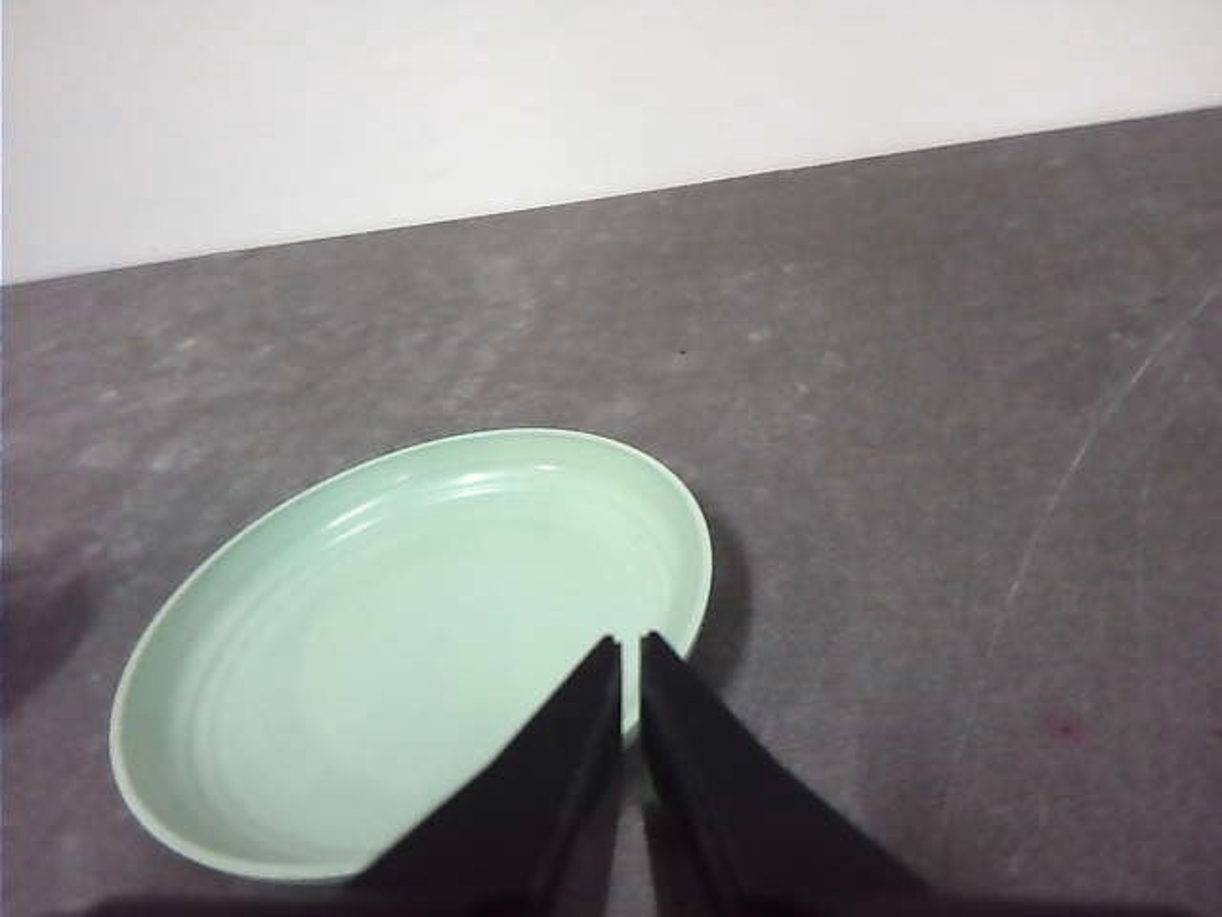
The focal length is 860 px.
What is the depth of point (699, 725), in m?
0.093
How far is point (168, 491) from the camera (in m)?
0.442
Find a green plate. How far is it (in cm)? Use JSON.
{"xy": [363, 648], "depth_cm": 30.9}
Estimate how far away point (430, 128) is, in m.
0.703
